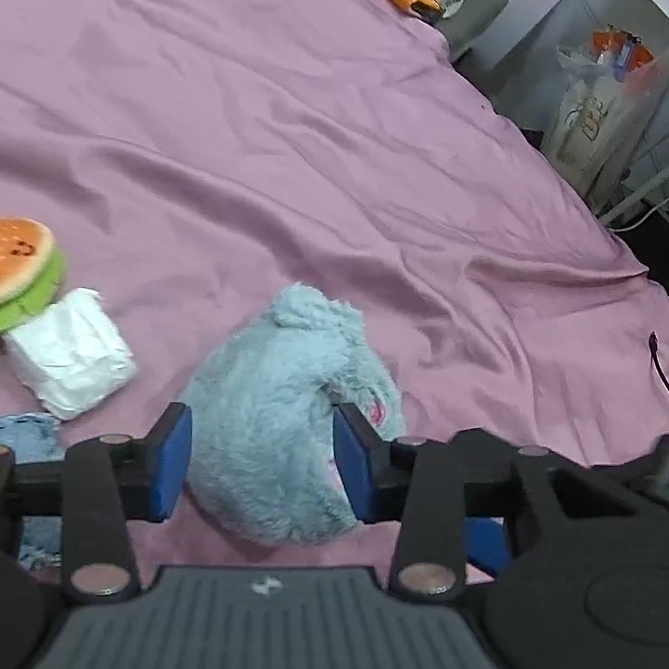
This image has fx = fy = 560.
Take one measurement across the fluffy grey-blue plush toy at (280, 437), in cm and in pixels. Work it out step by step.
Actual span ≈ 9.2 cm
Endpoints: (232, 532), (348, 304)
Span in pixels = √((348 − 232)² + (532 − 304)²) = 256 px
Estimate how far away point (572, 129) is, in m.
0.693
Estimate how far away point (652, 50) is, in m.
0.606
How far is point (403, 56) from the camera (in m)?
0.429
